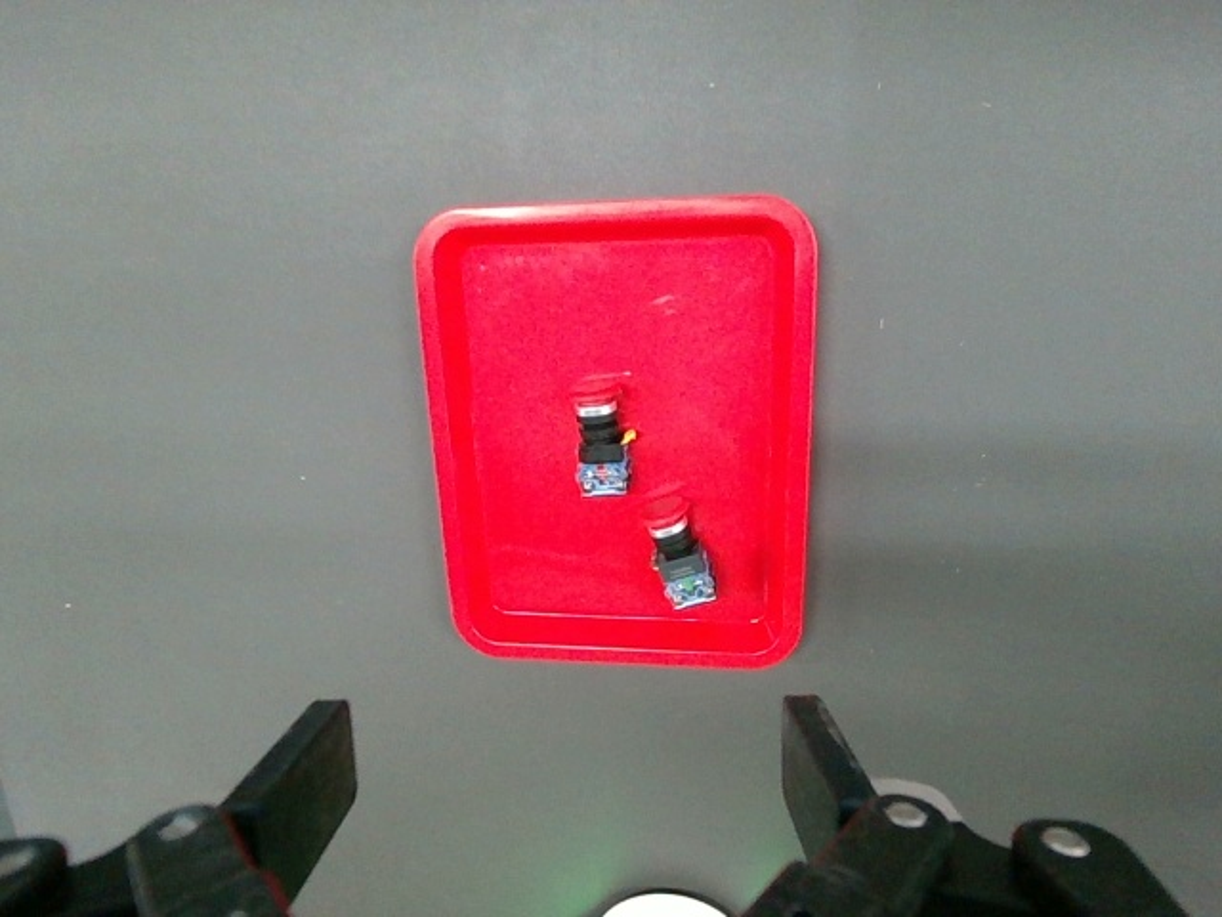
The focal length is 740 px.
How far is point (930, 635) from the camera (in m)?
0.55
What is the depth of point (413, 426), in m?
0.56
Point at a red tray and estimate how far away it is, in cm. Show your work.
Pixel: (676, 297)
Edge pixels: (614, 203), (630, 661)
Span in pixels = √((630 - 614)² + (661 - 203)²) = 458 px
Actual span ≈ 33.0 cm
Depth = focal length × actual span / span in pixels = 740 × 33.0 / 458 = 53.3 cm
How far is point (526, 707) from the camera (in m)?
0.62
